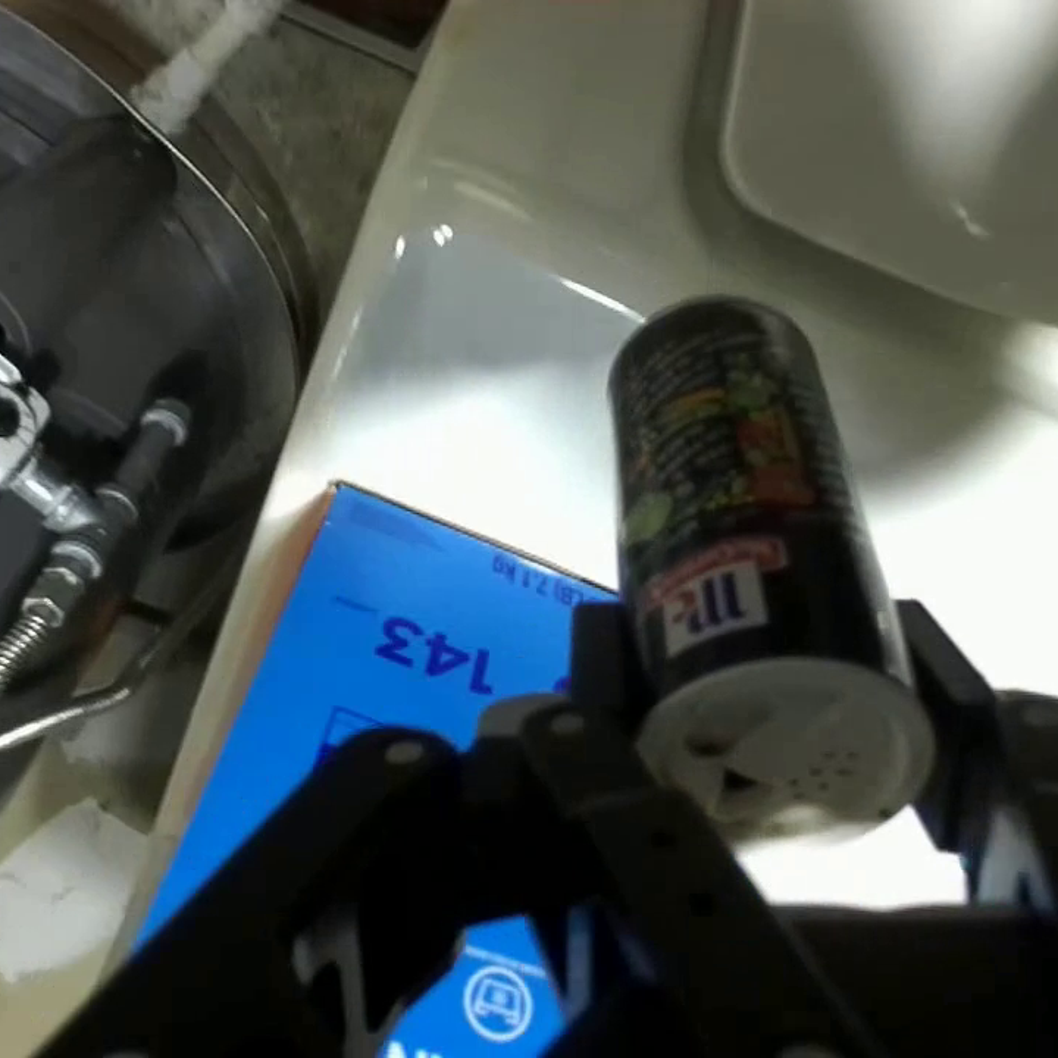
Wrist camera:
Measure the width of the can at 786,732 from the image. Approximately 3.5 cm.
